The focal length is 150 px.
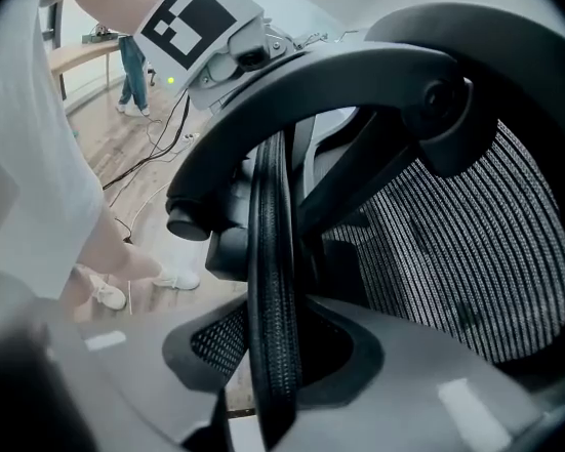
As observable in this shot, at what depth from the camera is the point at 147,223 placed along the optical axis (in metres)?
0.858

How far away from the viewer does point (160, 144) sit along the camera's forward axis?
113.9 centimetres

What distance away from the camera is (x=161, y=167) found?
1.077 m

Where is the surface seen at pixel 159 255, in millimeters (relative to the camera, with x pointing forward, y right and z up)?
(827, -788, -199)

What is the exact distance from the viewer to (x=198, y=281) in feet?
2.894

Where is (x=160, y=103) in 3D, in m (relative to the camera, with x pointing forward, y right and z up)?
(1.310, -1.561, 1.566)

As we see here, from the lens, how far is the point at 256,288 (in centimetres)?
8.4

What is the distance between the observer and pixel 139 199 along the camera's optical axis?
34.79 inches

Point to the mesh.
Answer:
[483,260]

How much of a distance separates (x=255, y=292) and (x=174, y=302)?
101.6 cm

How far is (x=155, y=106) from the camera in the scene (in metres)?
1.250

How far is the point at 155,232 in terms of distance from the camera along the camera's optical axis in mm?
870

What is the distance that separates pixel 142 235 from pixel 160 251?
0.579 ft
